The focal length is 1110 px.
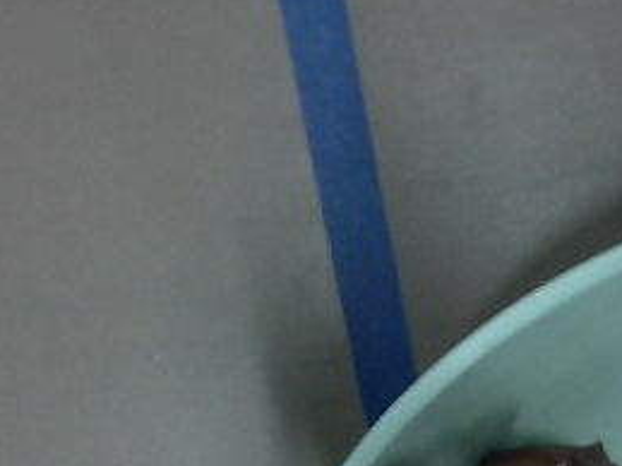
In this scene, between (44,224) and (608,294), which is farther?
(44,224)

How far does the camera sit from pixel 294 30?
16.9 cm

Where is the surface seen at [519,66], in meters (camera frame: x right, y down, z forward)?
(0.030, -0.024, 0.159)

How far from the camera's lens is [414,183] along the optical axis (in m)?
0.166

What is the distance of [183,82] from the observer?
17.5 centimetres

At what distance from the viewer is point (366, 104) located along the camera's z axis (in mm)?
167

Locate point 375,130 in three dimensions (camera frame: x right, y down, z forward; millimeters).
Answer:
(10, -15, 167)

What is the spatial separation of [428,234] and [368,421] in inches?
1.26

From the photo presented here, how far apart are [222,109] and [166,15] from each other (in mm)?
16

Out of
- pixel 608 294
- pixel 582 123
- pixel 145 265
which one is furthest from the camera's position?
pixel 145 265

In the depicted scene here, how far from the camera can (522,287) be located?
0.164 m

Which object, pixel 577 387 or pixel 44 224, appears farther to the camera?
pixel 44 224

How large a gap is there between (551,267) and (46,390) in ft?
0.288

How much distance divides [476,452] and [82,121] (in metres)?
0.080

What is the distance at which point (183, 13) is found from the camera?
0.569ft

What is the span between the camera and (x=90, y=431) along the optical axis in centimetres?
19.1

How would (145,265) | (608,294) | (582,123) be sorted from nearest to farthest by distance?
(608,294), (582,123), (145,265)

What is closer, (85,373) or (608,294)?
(608,294)

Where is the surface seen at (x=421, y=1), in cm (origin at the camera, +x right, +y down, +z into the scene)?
(1.6, -3.3, 16.2)

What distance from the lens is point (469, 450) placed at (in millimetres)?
154

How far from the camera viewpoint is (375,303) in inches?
6.74

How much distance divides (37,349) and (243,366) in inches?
1.44
